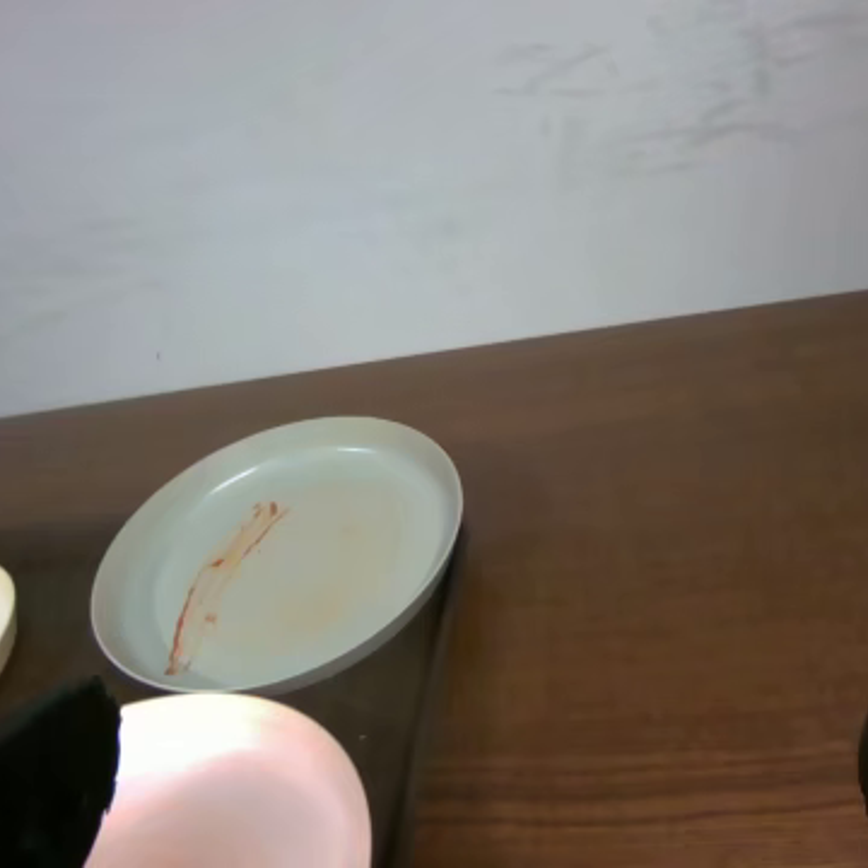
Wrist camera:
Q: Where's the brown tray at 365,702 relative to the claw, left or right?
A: Should be left.
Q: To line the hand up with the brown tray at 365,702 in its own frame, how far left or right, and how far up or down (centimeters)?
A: Go 5.1cm to the left and 16.5cm down.
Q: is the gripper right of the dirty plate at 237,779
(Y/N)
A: Y
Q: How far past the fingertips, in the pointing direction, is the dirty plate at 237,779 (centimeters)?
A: 14.3cm along the approach axis.
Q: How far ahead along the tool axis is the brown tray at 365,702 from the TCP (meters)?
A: The brown tray at 365,702 is 0.175m ahead.
